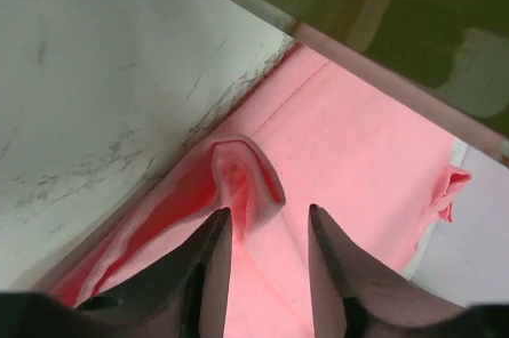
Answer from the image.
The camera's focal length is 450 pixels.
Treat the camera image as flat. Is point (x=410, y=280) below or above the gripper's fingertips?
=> below
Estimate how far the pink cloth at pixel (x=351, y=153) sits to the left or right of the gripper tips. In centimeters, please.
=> right 5.0 centimeters
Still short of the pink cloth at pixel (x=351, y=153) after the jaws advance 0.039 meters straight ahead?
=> yep
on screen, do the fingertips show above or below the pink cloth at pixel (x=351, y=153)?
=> below
